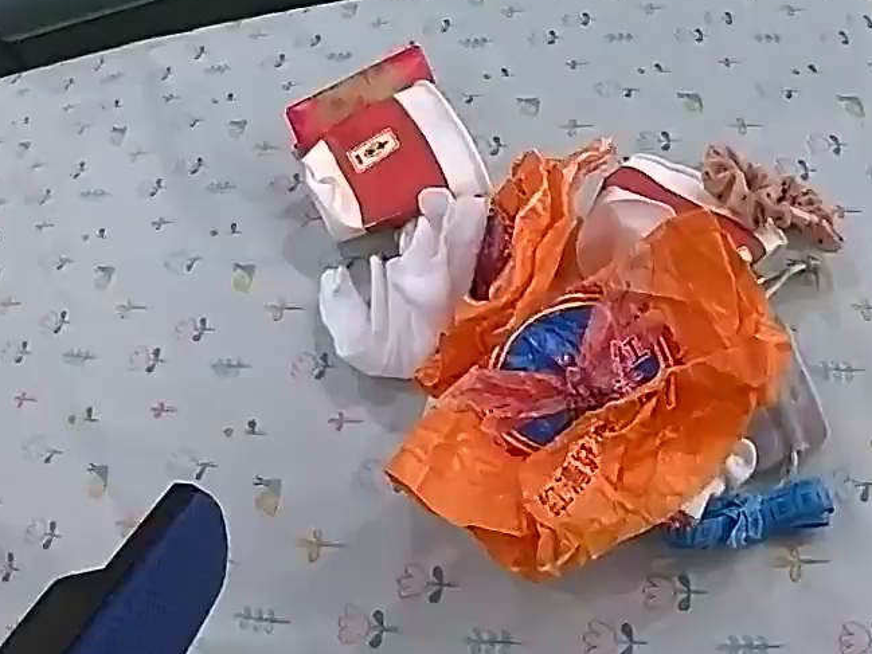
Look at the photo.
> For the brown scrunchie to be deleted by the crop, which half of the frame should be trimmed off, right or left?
right
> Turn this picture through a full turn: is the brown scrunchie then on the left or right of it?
right
